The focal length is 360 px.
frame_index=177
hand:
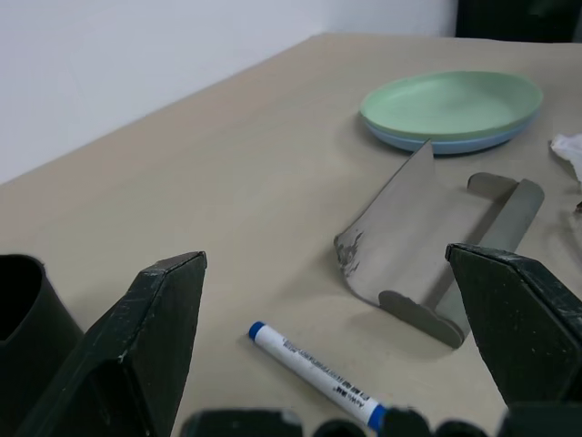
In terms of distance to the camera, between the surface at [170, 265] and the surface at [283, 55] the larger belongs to the surface at [283, 55].
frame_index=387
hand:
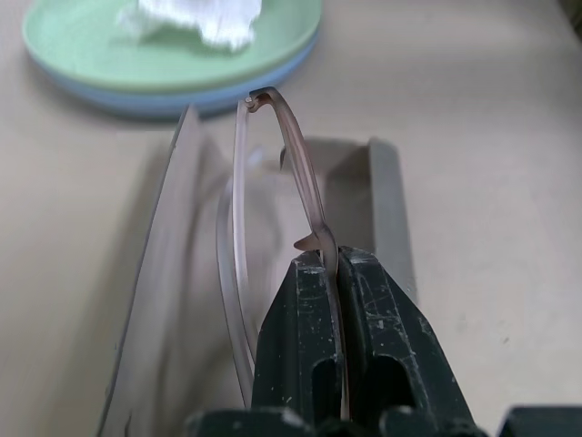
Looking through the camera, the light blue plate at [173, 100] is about 18.6 cm away.
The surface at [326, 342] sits 6.3 cm from the camera.
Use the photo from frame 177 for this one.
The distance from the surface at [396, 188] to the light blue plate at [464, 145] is 11.1 cm.
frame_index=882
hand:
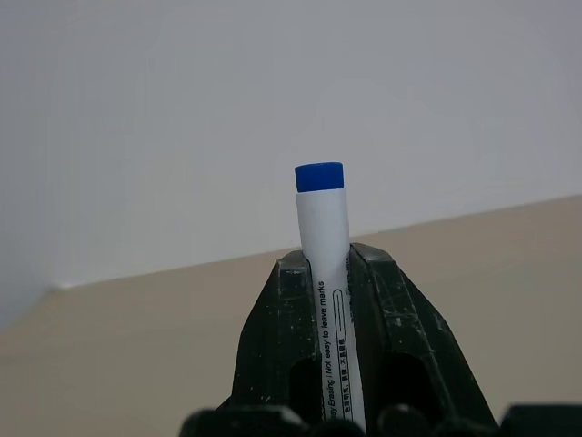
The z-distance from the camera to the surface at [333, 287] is 9.1 cm.
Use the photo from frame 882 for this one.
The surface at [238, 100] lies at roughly 54.2 cm from the camera.
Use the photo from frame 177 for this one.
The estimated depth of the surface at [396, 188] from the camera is 28.3 cm.
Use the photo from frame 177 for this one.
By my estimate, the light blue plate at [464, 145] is 34.2 cm from the camera.
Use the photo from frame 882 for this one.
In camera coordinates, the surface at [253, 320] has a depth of 7.0 cm.
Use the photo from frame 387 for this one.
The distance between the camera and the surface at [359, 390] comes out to 6.5 cm.
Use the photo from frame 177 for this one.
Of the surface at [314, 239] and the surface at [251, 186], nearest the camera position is the surface at [314, 239].
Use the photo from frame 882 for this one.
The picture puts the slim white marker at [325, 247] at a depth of 9.2 cm.
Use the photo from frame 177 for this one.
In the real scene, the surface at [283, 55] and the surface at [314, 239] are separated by 54.0 cm, point to point.
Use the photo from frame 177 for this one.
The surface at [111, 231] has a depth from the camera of 36.1 cm.
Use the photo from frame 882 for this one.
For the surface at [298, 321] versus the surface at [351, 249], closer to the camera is the surface at [298, 321].
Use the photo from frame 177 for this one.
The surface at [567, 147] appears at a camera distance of 33.0 cm.
